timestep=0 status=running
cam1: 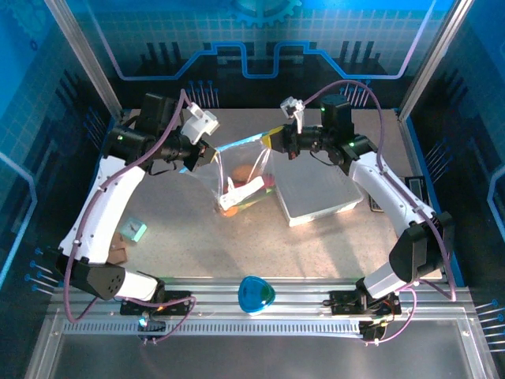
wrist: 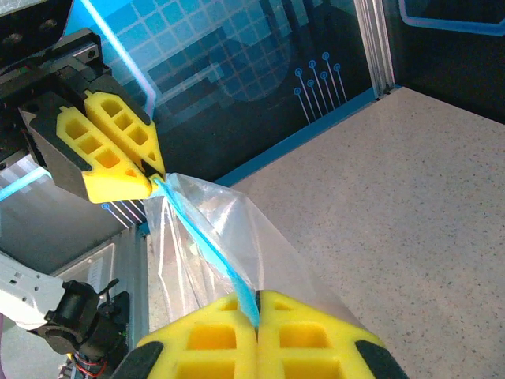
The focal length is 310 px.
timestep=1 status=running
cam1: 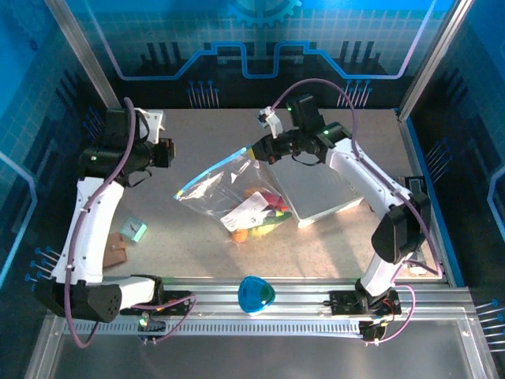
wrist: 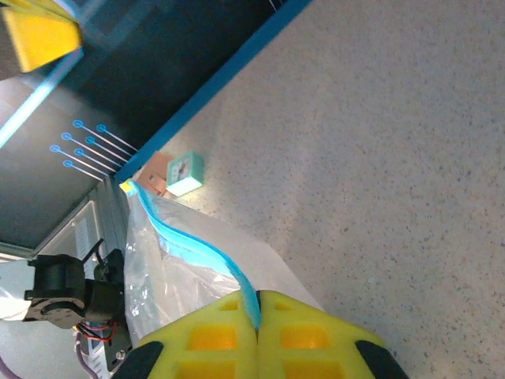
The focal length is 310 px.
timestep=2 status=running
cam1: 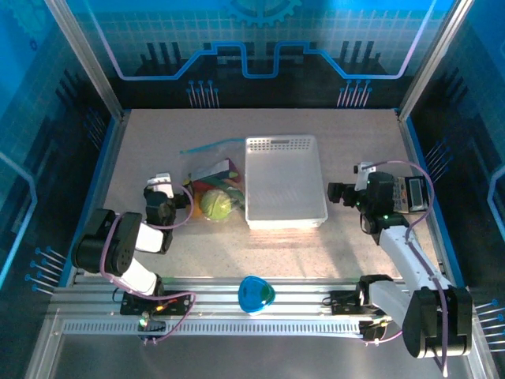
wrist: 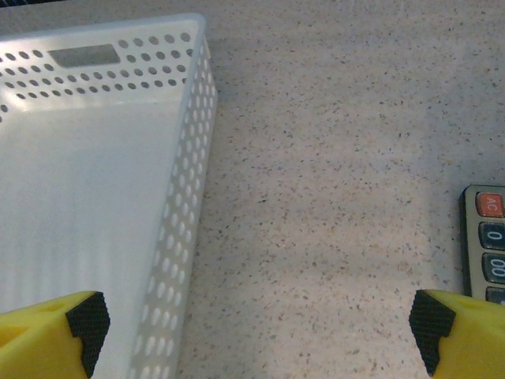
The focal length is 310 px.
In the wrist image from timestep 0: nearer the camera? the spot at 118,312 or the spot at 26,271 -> The spot at 26,271
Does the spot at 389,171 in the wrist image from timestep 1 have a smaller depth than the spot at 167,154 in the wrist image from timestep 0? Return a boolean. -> True
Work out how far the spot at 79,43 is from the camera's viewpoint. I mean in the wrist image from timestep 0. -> About 0.203 m
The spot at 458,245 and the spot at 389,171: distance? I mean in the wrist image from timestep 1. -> About 0.111 m
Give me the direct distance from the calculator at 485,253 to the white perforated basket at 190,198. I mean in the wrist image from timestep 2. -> About 0.199 m
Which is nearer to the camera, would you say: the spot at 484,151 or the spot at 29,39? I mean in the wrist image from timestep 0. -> The spot at 29,39
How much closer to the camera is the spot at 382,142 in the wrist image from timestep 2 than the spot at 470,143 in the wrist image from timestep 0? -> 0.255 m
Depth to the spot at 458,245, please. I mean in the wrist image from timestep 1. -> About 0.303 m
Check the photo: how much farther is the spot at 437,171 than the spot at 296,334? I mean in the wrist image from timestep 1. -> About 0.271 m
